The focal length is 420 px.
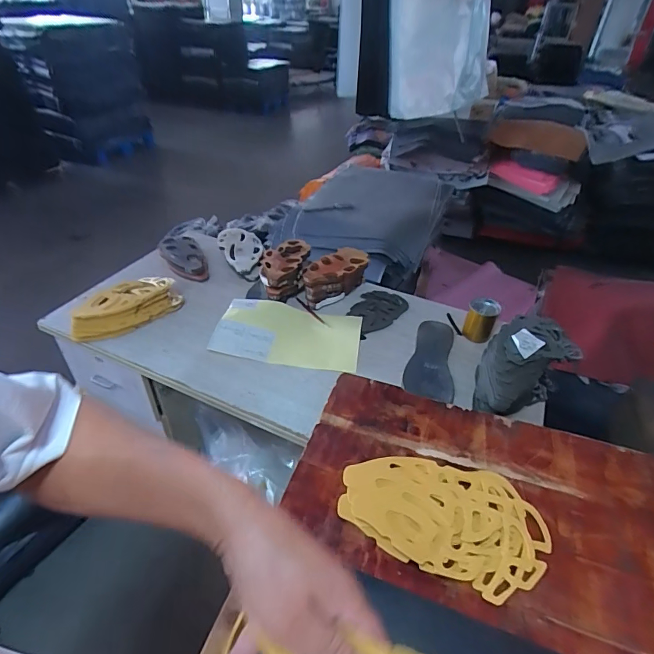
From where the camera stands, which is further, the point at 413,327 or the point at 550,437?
the point at 413,327

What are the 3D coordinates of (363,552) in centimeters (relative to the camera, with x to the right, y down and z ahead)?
(4.6, 28.4, 52.2)

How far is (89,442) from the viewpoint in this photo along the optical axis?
333 mm

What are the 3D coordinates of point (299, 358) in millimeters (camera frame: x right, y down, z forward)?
(-70, 80, 1054)

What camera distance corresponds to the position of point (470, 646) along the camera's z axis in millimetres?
439

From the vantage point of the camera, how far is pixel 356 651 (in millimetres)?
260

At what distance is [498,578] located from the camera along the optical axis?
0.497 meters

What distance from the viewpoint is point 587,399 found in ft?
4.908

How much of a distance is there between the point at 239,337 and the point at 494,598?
2.372 feet

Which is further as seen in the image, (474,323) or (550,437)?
(474,323)

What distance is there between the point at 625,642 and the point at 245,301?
0.935m

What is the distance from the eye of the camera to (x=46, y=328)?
41.10 inches

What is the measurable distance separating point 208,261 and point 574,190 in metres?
2.126

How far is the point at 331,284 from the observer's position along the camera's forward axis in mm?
1082

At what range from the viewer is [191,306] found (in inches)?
44.76

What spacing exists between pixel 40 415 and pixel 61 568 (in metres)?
1.338

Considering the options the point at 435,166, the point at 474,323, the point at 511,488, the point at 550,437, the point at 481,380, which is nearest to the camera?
the point at 511,488

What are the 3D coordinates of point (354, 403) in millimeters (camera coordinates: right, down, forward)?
(46, 131, 706)

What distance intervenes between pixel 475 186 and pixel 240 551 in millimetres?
2588

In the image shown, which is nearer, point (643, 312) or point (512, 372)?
point (512, 372)

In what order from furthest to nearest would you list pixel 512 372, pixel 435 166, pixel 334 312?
1. pixel 435 166
2. pixel 334 312
3. pixel 512 372

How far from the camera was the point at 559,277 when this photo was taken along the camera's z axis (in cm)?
191.7

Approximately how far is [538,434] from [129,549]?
127.9cm
